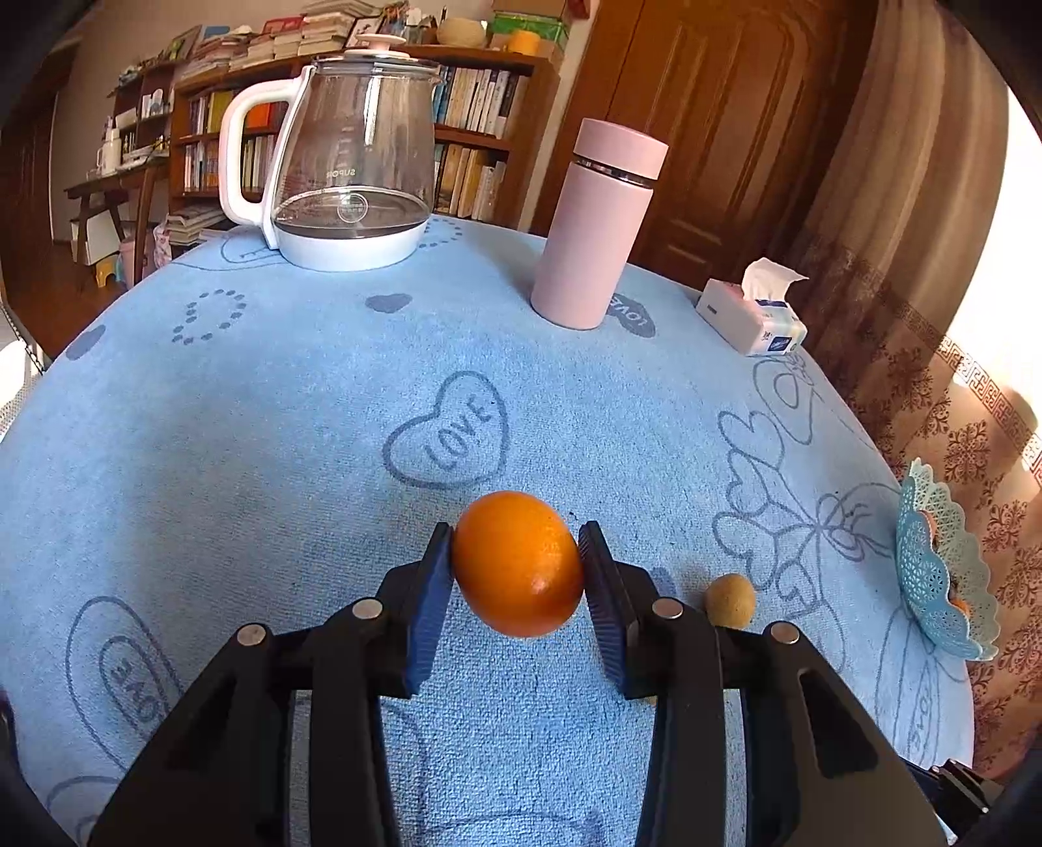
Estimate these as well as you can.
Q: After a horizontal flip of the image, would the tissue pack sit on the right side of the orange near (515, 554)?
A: no
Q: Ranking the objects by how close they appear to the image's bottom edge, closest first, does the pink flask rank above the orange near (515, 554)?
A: no
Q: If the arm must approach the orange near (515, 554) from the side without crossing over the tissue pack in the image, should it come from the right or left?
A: left
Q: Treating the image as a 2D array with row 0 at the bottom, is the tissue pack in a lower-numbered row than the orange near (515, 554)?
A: no
